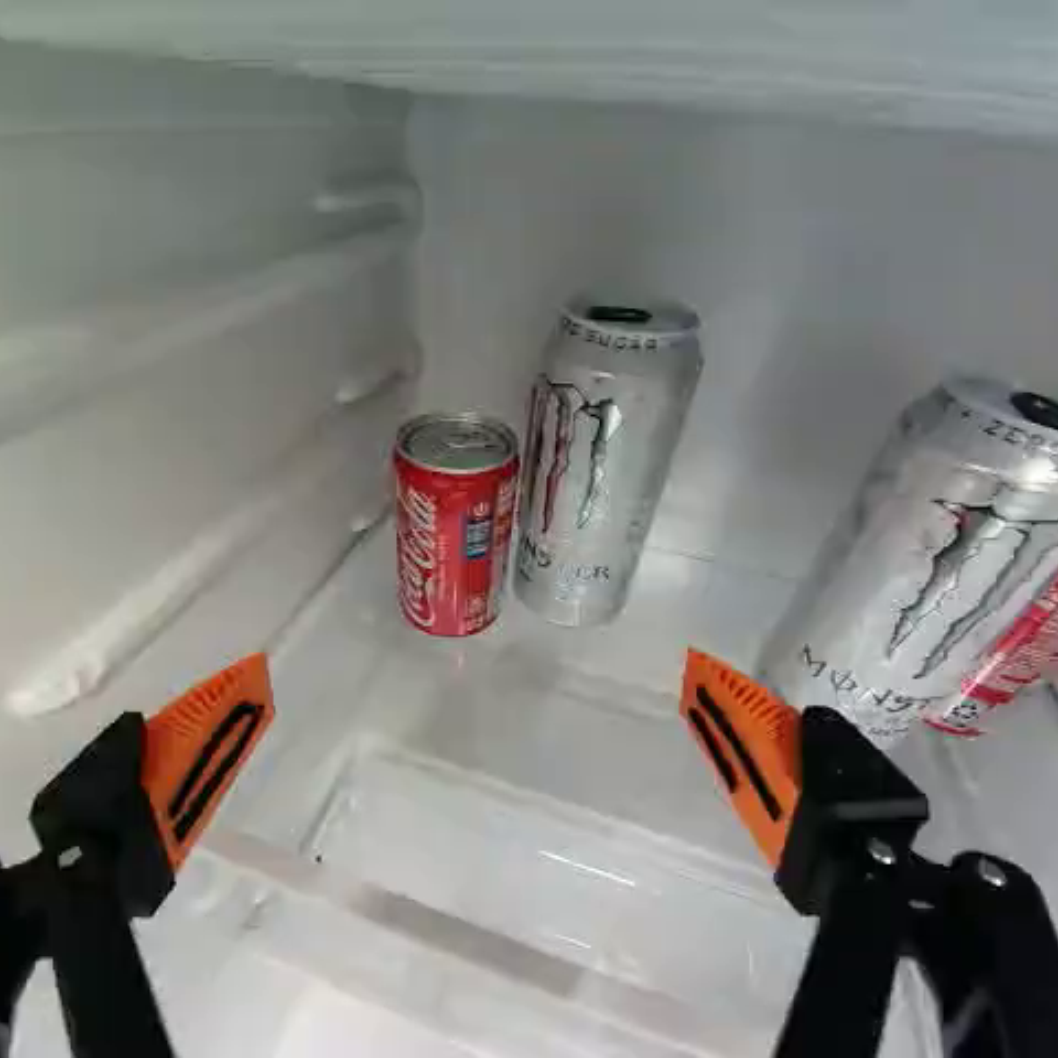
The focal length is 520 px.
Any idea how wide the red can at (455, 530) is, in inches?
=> It measures about 2.1 inches.
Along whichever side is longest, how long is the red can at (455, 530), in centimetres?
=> Probably 10.6 centimetres.
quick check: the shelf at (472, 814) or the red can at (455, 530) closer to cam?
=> Should be the red can.
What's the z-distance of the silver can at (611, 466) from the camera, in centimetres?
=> About 21.8 centimetres.
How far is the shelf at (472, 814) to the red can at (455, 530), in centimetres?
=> Somewhere around 24.3 centimetres.
